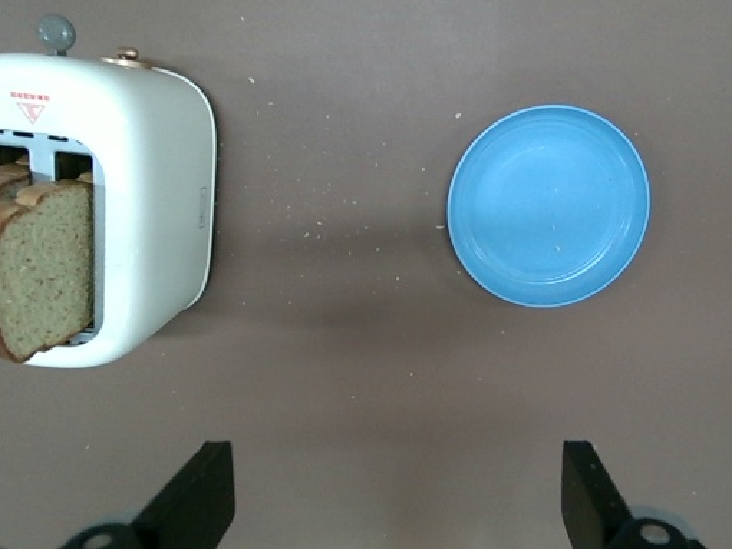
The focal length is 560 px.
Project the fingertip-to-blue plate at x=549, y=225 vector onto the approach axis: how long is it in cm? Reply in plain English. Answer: Roughly 40.1 cm.
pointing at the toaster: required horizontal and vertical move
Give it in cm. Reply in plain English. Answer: Jog 19.9 cm left and 5.6 cm up.
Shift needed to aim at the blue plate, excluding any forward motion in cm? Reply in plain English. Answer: Jog 12.3 cm right and 4.4 cm up.
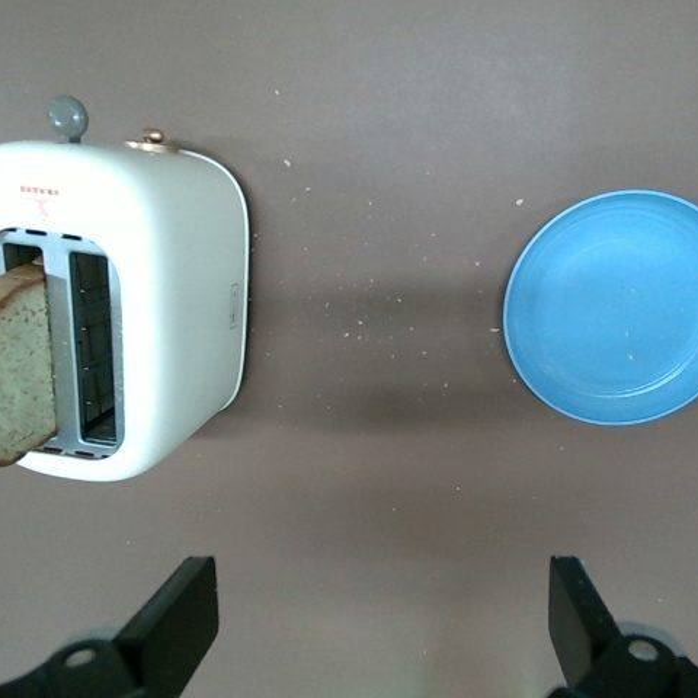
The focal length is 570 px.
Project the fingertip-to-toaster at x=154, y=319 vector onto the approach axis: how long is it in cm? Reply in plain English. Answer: Roughly 19.4 cm.
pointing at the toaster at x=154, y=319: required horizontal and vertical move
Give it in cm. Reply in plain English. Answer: Jog 15.7 cm left and 6.8 cm up.
